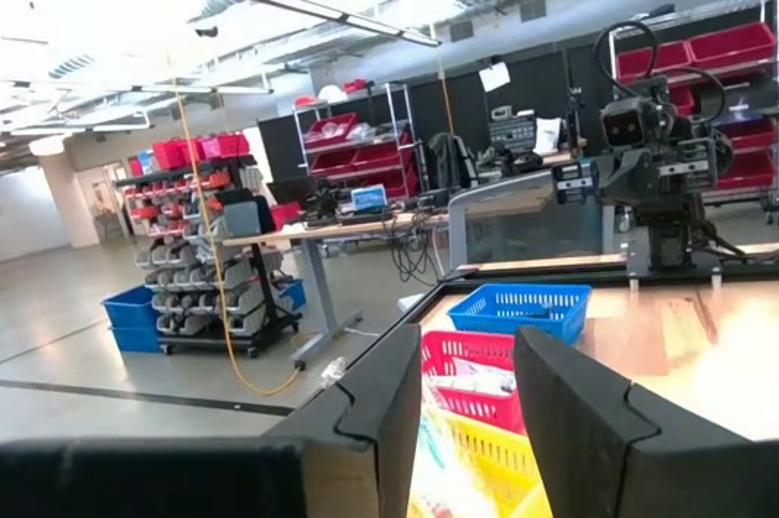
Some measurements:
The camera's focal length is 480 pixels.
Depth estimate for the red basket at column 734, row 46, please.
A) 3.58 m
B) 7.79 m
A

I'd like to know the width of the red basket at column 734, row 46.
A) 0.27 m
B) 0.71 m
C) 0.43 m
A

